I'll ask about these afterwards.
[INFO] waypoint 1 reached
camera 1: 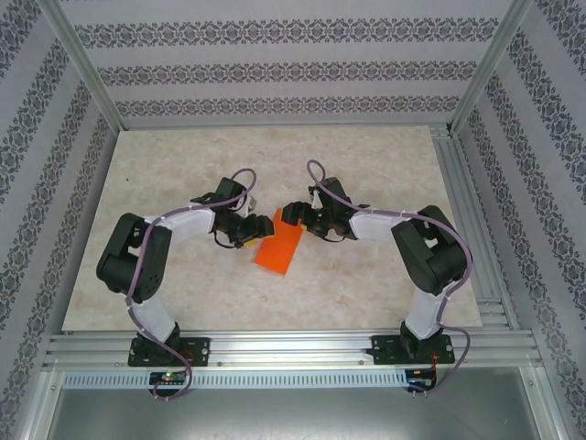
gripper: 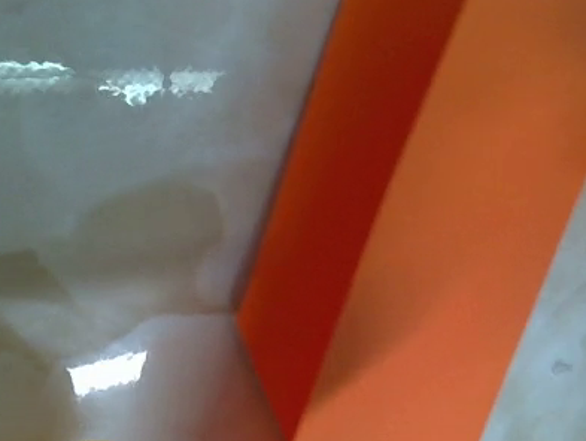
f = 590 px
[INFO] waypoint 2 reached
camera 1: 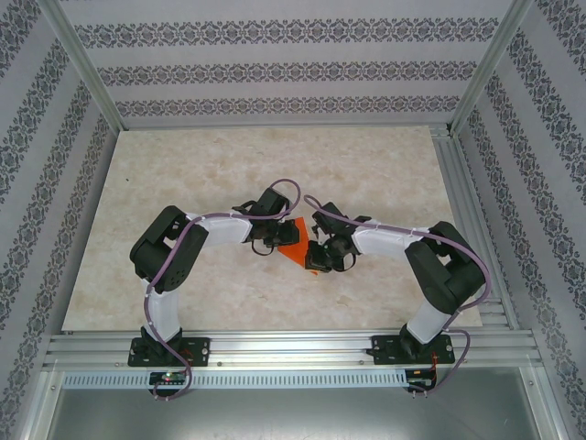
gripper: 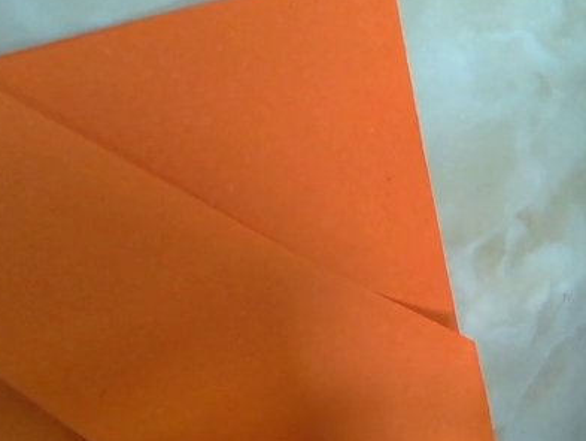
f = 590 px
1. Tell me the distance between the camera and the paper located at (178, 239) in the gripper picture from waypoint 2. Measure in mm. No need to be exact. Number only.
78
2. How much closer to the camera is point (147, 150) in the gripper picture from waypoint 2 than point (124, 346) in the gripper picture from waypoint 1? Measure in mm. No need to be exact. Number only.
26
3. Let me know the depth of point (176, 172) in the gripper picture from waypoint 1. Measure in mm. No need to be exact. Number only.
98
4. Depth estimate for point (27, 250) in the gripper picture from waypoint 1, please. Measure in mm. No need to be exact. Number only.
87
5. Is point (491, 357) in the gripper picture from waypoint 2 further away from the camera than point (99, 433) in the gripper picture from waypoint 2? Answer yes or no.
yes
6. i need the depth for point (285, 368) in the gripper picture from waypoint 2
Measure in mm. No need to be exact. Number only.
88
